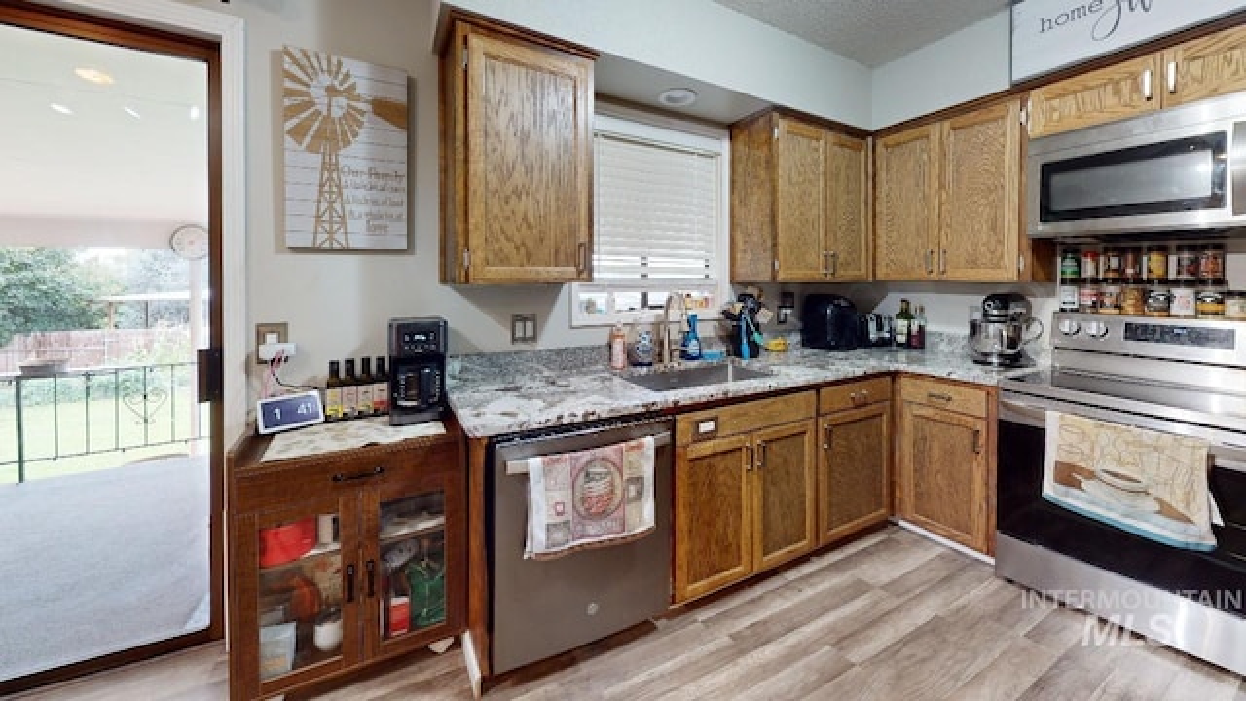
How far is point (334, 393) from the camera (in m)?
1.87
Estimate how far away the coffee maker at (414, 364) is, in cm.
181.2
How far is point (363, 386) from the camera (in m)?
1.91
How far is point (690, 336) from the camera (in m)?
2.70
